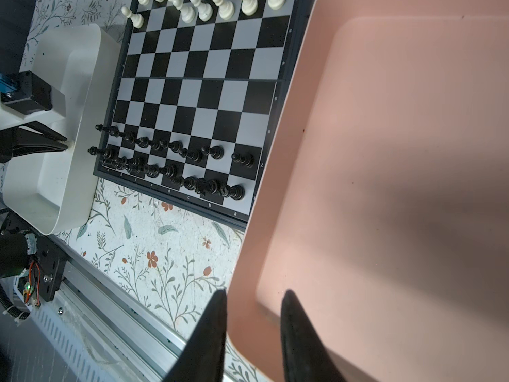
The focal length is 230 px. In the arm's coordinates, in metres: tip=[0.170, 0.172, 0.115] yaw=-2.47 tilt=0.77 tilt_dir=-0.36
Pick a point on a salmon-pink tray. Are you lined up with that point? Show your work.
Salmon-pink tray: pixel (434, 150)
Spot straight below the gripper: (310, 259)
Error right in the picture ≈ 0.090 m
Error up in the picture ≈ 0.073 m
Picture right, in the arm's axes = (cos(yaw), sin(yaw)) = (cos(-2.47), sin(-2.47)) = (-0.783, -0.622)
Picture up, in the arm's axes = (-sin(yaw), cos(yaw)) = (0.622, -0.783)
Move = error right × picture right + error up × picture up = 0.090 × (-0.783, -0.622) + 0.073 × (0.622, -0.783) = (-0.025, -0.113) m
Goal = tip + move = (0.170, 0.172) + (-0.025, -0.113) = (0.145, 0.059) m
Length of the move = √((-0.025)² + (-0.113)²) = 0.116 m
Lined up (within 0.02 m)? 0.116 ≥ 0.02, so no
